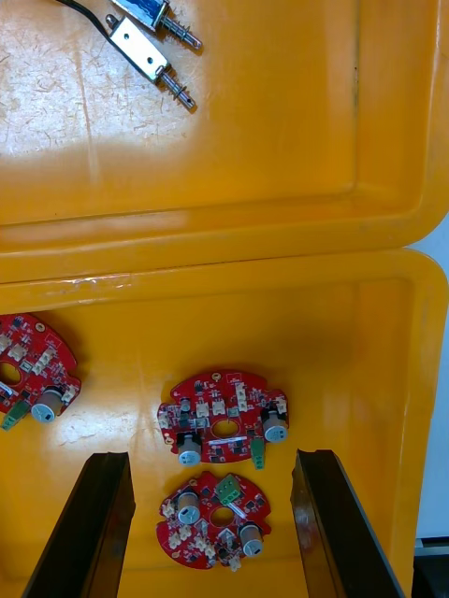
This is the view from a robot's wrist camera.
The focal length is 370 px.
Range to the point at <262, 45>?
19.6 cm, roughly.

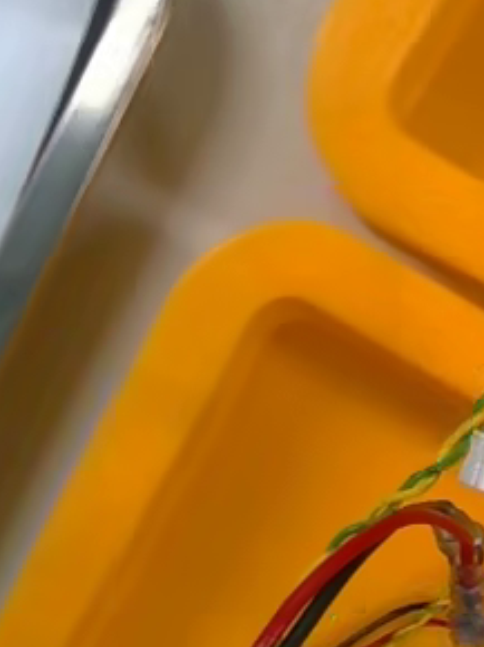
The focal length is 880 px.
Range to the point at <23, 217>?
21.1 cm, roughly.

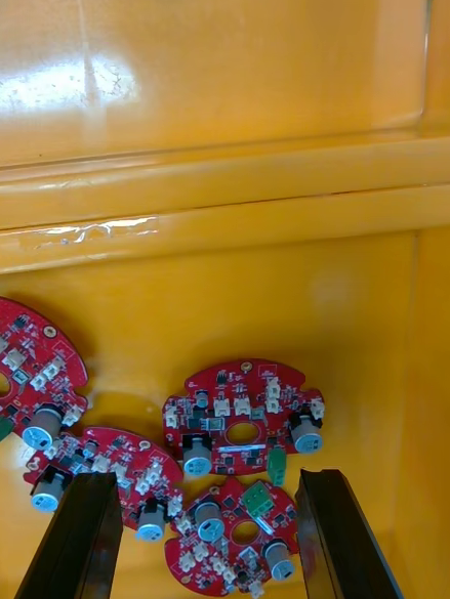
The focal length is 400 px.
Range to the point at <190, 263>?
20.9 cm, roughly.

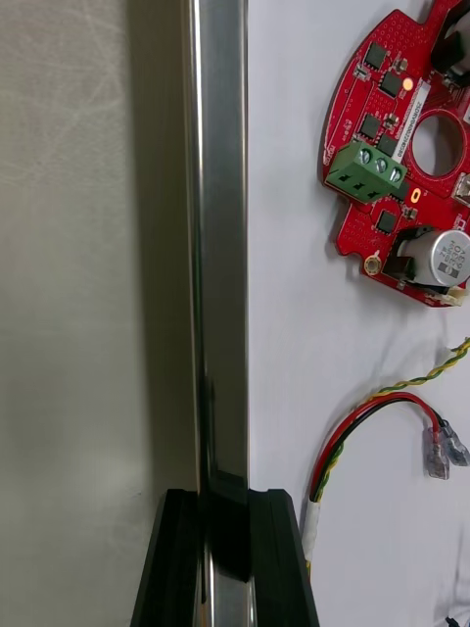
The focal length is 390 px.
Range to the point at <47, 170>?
8.9 cm, roughly.

